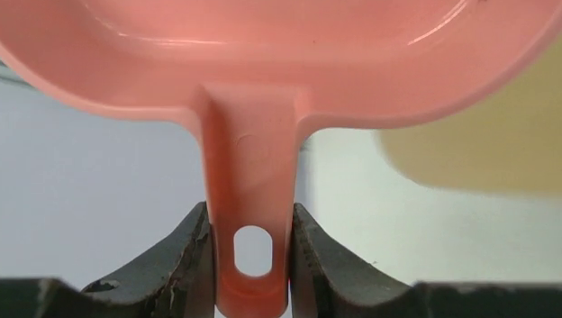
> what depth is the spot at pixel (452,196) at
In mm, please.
469 mm
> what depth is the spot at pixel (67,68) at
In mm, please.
106 mm
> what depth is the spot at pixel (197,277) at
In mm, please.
83 mm
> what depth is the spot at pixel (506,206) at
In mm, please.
417 mm
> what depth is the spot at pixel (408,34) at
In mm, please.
124 mm
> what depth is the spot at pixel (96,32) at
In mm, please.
120 mm
